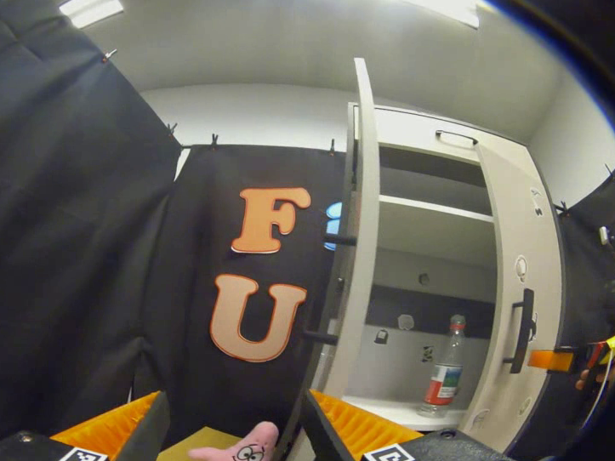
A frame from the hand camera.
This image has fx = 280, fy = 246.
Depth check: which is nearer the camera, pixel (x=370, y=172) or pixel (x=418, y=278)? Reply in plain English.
The nearer one is pixel (x=370, y=172).
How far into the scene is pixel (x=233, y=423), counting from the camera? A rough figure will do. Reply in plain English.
Roughly 78 cm.
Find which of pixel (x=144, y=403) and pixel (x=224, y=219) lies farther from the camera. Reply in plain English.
Pixel (x=224, y=219), I'd say.
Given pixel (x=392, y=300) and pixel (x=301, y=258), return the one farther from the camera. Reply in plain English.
The farther one is pixel (x=301, y=258).
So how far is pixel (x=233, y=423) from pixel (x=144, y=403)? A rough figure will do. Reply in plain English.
I get 102 cm.
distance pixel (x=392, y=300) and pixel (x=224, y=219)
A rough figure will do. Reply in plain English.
Best guess: 69 cm.
